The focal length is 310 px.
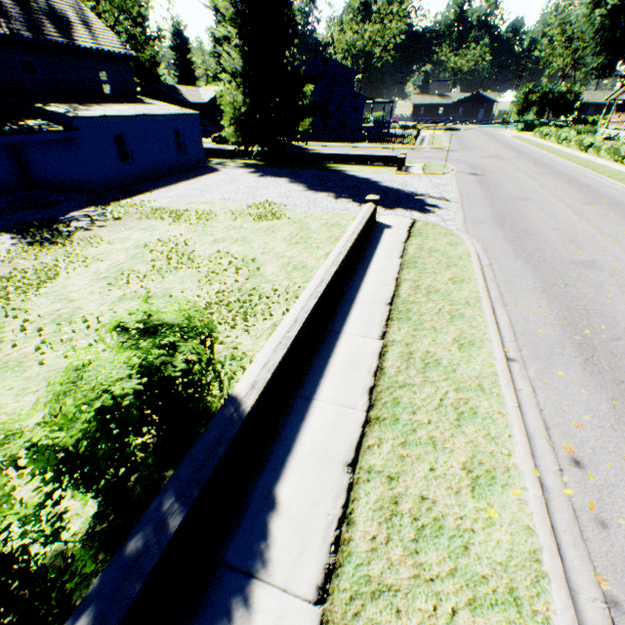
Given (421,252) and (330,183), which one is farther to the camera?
(330,183)

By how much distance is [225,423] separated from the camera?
139 inches

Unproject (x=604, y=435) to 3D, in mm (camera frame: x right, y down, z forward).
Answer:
(4070, 1711, 4363)

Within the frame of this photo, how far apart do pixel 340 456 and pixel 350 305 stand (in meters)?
3.68

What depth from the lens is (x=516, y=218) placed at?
12711 mm

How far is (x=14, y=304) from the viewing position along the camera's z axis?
23.9 ft

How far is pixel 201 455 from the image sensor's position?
10.5ft

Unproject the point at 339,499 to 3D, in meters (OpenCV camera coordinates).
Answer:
(0.31, 2.13, 3.55)

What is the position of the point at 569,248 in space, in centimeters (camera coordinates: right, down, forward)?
(825, -205, 1002)

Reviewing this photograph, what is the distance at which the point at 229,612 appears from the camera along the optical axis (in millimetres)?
2760

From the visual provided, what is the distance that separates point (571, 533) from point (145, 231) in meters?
13.2

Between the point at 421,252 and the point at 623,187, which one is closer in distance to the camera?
the point at 421,252

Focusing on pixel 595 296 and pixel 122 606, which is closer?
pixel 122 606

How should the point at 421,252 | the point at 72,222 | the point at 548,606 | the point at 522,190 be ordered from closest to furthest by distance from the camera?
1. the point at 548,606
2. the point at 421,252
3. the point at 72,222
4. the point at 522,190

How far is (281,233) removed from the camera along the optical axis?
11.3 m

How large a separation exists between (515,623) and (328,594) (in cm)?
161

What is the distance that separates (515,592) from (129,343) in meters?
4.45

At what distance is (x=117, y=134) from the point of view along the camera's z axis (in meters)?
17.4

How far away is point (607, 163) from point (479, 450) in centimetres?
3191

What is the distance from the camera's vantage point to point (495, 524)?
333 centimetres

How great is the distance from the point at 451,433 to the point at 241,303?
16.5 feet

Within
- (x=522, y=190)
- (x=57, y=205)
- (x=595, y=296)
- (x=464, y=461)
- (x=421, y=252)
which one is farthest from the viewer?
(x=522, y=190)

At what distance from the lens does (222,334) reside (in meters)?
6.30
